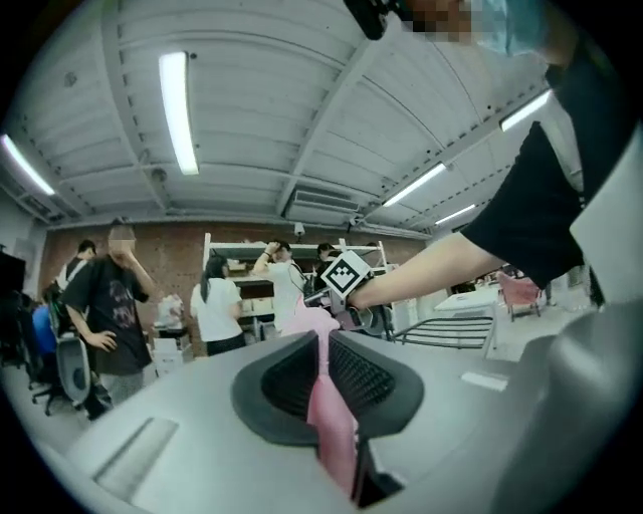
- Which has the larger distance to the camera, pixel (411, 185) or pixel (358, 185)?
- Pixel (358, 185)
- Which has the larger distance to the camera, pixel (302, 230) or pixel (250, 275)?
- Pixel (302, 230)
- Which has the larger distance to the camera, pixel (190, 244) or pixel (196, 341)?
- Pixel (190, 244)
